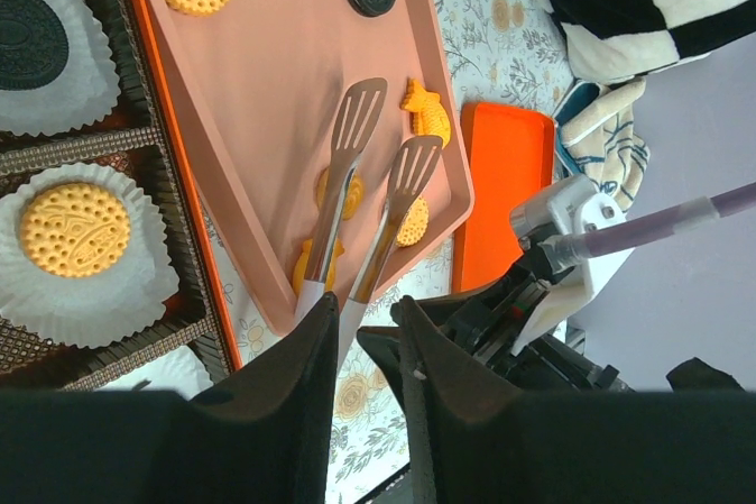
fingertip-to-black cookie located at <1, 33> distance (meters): 0.202
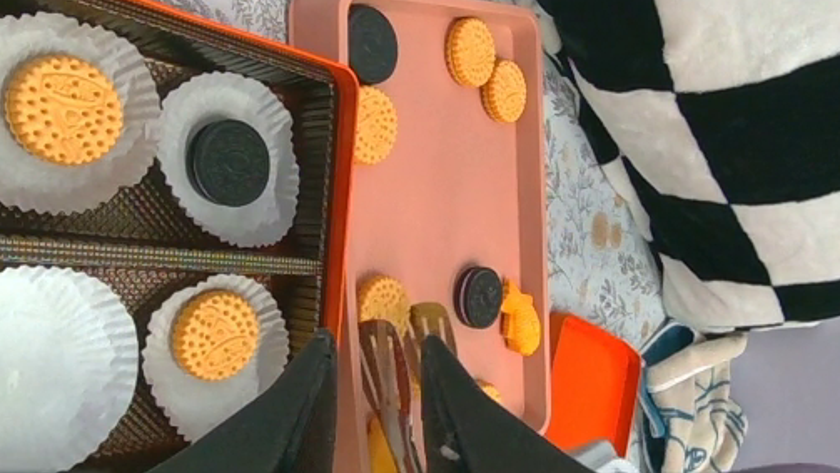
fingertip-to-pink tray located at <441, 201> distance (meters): 0.370
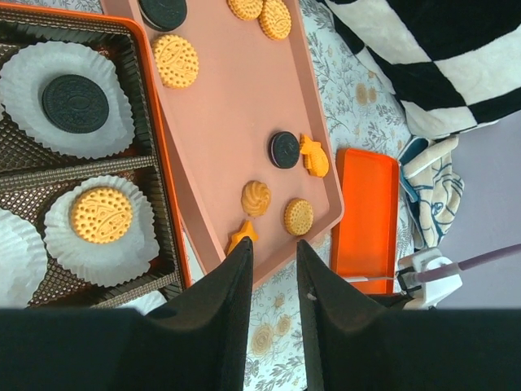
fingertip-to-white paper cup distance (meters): 0.237
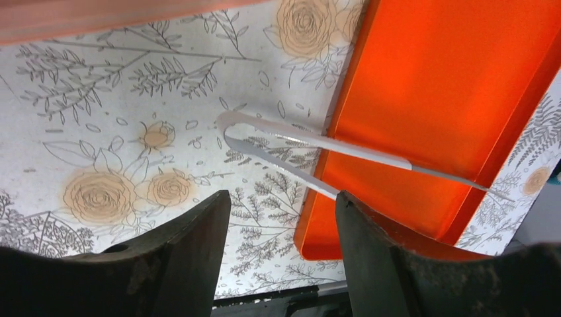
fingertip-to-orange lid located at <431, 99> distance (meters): 0.169
